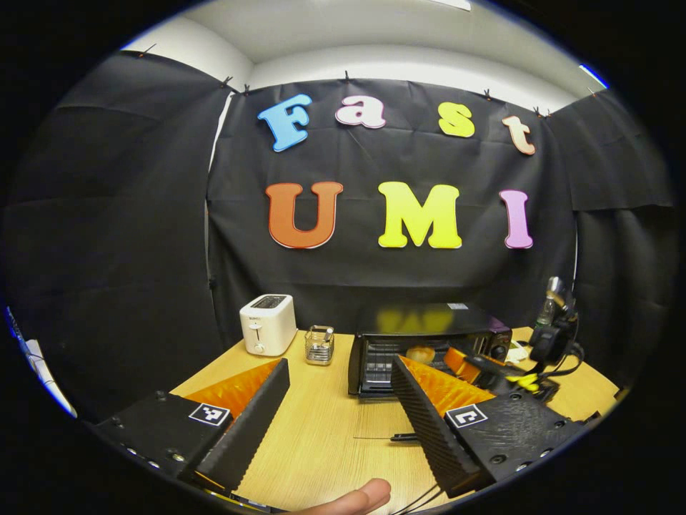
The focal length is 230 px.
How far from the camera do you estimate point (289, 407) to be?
14.08 inches

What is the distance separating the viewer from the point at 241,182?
32.21 inches

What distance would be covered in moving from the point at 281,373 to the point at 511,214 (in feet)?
3.338

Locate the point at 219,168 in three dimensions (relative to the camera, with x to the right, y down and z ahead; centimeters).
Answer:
(-51.5, -42.6, 78.9)

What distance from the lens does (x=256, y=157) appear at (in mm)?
839

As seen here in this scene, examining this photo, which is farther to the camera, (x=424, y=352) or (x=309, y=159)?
(x=309, y=159)

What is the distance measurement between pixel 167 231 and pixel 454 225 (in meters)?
1.055

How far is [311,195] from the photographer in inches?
33.21

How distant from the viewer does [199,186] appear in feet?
2.393

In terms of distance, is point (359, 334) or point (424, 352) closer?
point (359, 334)

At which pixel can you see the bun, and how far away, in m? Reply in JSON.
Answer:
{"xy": [421, 354], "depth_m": 0.448}

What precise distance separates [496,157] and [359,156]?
25.02 inches

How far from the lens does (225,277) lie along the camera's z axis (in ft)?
2.787

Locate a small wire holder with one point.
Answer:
[319, 345]

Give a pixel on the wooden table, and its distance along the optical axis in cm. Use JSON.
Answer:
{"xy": [334, 428], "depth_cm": 30.3}

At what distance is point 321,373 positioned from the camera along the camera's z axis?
49.6 cm

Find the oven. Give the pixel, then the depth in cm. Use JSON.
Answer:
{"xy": [424, 322], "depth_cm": 42.3}

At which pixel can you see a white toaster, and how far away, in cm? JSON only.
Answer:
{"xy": [269, 323], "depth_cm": 53.7}

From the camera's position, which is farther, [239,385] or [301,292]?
[301,292]

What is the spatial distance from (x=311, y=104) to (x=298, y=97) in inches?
3.75

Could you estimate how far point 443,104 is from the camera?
2.620ft

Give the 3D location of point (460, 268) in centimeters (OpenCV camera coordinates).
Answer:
(44.6, 4.5, 78.6)
